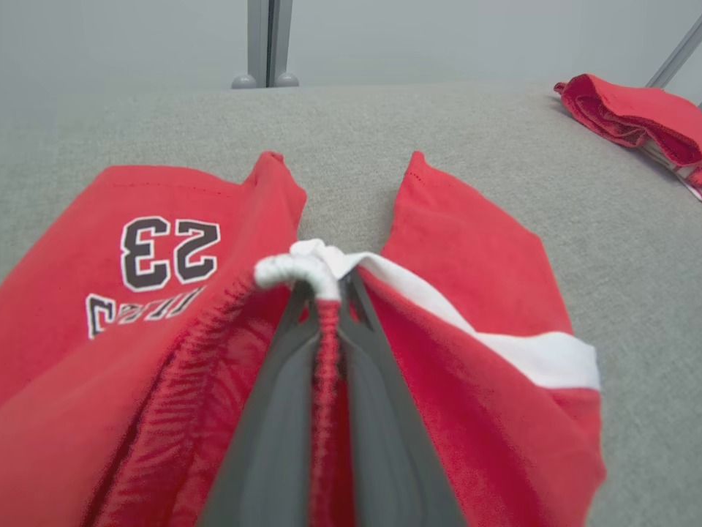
How far is the surface at (624, 200) from where the picture was taken? Tell me briefly. Answer: I'd estimate 0.252 m.
How far is the garment near (469, 308) from where the picture was taken? Tell me briefly. Answer: I'd estimate 0.129 m.
How far is the surface at (636, 476) from where the picture was taken? Tell me briefly. Answer: I'd estimate 0.135 m.
How far is the surface at (99, 159) from where the picture was taken? Tell me briefly. Answer: I'd estimate 0.185 m.
